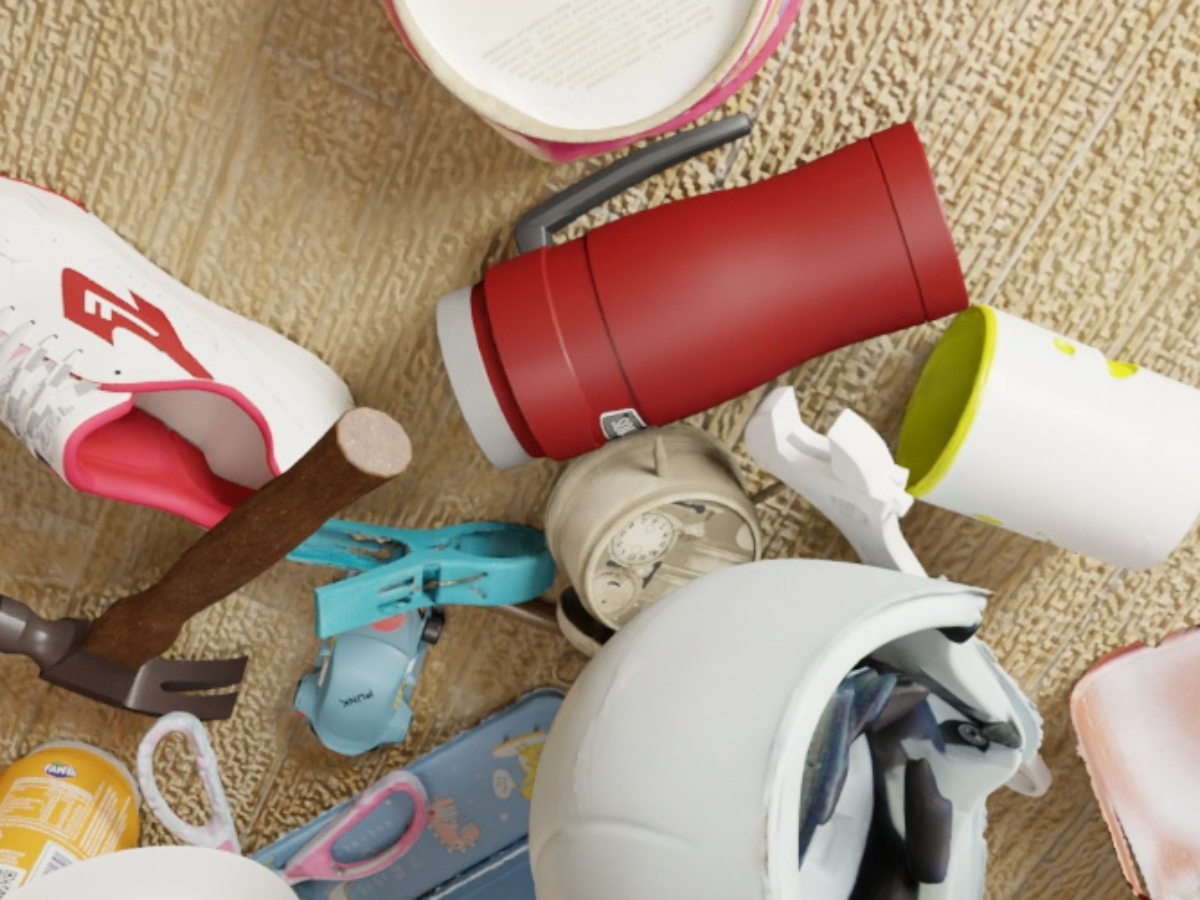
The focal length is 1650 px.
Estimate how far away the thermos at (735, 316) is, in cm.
66.2
